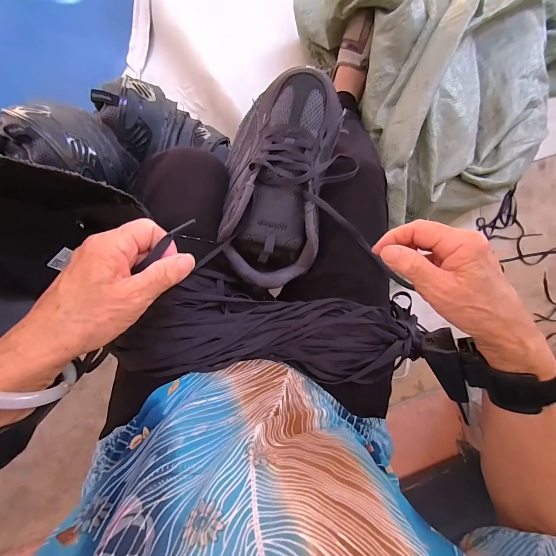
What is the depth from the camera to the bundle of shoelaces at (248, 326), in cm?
33.9
